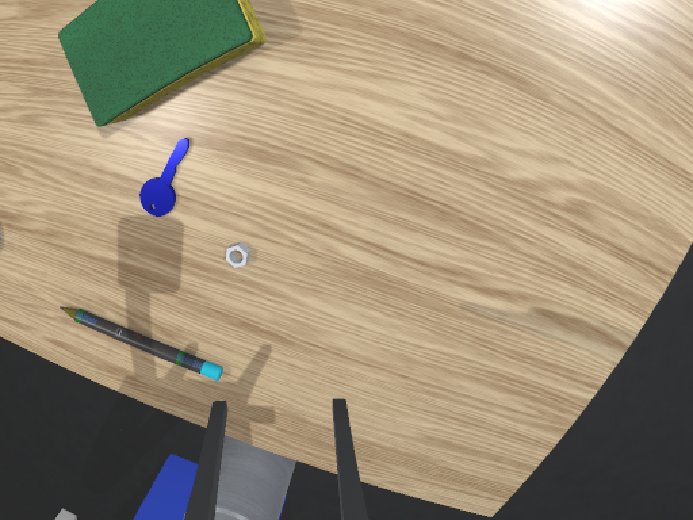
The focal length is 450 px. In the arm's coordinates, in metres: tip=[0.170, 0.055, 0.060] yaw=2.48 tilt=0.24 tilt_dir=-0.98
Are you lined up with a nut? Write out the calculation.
Nut: at (234, 259)
Where the gripper would land: (330, 275)
Offset right in the picture ≈ -0.058 m
Offset up in the picture ≈ 0.007 m
Picture right, in the arm's axes = (cos(yaw), sin(yaw)) = (cos(2.48), sin(2.48)) = (-0.789, 0.614)
Picture up, in the arm's axes = (-sin(yaw), cos(yaw)) = (-0.614, -0.789)
Move = offset right × picture right + offset up × picture up = -0.058 × (-0.789, 0.614) + 0.007 × (-0.614, -0.789) = (0.041, -0.041) m
New position = tip + move = (0.170, 0.055) + (0.041, -0.041) = (0.211, 0.014) m
Length of the move = √(0.041² + (-0.041)²) = 0.058 m
Lined up (within 0.02 m)? 0.058 ≥ 0.02, so no
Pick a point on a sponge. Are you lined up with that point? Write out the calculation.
Sponge: at (159, 35)
Where the gripper would land: (330, 275)
Offset right in the picture ≈ -0.082 m
Offset up in the picture ≈ 0.139 m
Picture right, in the arm's axes = (cos(yaw), sin(yaw)) = (cos(2.48), sin(2.48)) = (-0.789, 0.614)
Picture up, in the arm's axes = (-sin(yaw), cos(yaw)) = (-0.614, -0.789)
Move = offset right × picture right + offset up × picture up = -0.082 × (-0.789, 0.614) + 0.139 × (-0.614, -0.789) = (-0.021, -0.160) m
New position = tip + move = (0.170, 0.055) + (-0.021, -0.160) = (0.149, -0.105) m
Length of the move = √((-0.021)² + (-0.160)²) = 0.161 m
Lined up (within 0.02 m)? 0.161 ≥ 0.02, so no
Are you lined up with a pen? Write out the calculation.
Pen: at (145, 343)
Where the gripper would land: (330, 275)
Offset right in the picture ≈ -0.132 m
Offset up in the picture ≈ -0.058 m
Picture right, in the arm's axes = (cos(yaw), sin(yaw)) = (cos(2.48), sin(2.48)) = (-0.789, 0.614)
Picture up, in the arm's axes = (-sin(yaw), cos(yaw)) = (-0.614, -0.789)
Move = offset right × picture right + offset up × picture up = -0.132 × (-0.789, 0.614) + (-0.058) × (-0.614, -0.789) = (0.140, -0.035) m
New position = tip + move = (0.170, 0.055) + (0.140, -0.035) = (0.310, 0.020) m
Length of the move = √(0.140² + (-0.035)²) = 0.144 m
Lined up (within 0.02 m)? 0.144 ≥ 0.02, so no
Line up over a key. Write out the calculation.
Key: at (163, 184)
Where the gripper would land: (330, 275)
Offset right in the picture ≈ -0.100 m
Offset up in the picture ≈ 0.054 m
Picture right, in the arm's axes = (cos(yaw), sin(yaw)) = (cos(2.48), sin(2.48)) = (-0.789, 0.614)
Picture up, in the arm's axes = (-sin(yaw), cos(yaw)) = (-0.614, -0.789)
Move = offset right × picture right + offset up × picture up = -0.100 × (-0.789, 0.614) + 0.054 × (-0.614, -0.789) = (0.046, -0.104) m
New position = tip + move = (0.170, 0.055) + (0.046, -0.104) = (0.216, -0.049) m
Length of the move = √(0.046² + (-0.104)²) = 0.114 m
Lined up before the move (within 0.02 m)? 0.114 ≥ 0.02, so no
